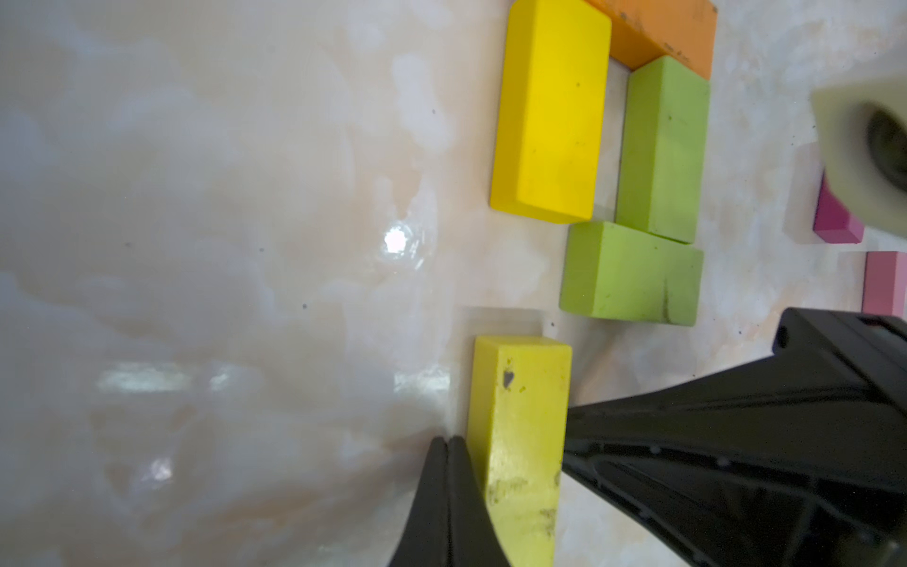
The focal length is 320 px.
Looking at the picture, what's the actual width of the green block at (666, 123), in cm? Approx. 3.3 cm
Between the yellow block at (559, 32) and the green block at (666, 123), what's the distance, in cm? Approx. 5.5 cm
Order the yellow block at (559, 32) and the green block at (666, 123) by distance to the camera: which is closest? The yellow block
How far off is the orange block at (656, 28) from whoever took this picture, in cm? Approx. 11.1 cm
